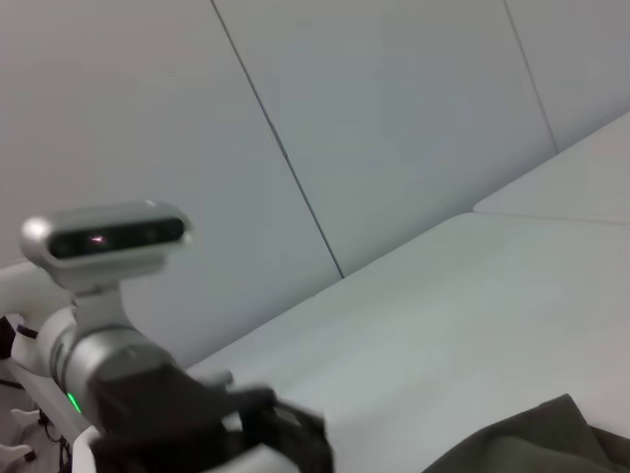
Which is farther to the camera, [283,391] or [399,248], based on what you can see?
[399,248]

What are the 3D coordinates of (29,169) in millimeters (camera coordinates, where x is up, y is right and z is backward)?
(78, -332, -765)

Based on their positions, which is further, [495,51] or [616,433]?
[495,51]

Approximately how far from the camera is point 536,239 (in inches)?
27.87

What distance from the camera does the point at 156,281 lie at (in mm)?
833

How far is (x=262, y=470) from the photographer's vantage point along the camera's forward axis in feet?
1.70

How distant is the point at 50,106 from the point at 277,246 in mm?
324

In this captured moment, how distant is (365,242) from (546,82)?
35.7cm

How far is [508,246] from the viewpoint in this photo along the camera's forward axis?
724 millimetres

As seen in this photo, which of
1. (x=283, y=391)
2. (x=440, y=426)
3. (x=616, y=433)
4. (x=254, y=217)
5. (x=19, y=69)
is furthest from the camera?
(x=254, y=217)

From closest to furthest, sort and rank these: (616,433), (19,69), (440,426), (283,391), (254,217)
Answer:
(616,433) < (440,426) < (283,391) < (19,69) < (254,217)

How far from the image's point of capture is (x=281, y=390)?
645mm

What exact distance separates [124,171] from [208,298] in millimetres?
194

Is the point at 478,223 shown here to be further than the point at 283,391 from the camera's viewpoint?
Yes

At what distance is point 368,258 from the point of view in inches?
36.22

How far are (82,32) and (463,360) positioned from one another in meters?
0.56

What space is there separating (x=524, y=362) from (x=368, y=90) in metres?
0.49

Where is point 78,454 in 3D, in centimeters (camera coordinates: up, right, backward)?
(-24.5, -26.6, -73.5)

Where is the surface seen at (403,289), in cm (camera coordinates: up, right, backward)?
(-6.1, 10.3, -74.7)

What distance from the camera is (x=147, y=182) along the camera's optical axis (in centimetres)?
81.0

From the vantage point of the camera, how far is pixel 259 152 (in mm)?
850

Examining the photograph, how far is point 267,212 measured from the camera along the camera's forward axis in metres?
0.87

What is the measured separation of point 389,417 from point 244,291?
0.40 metres
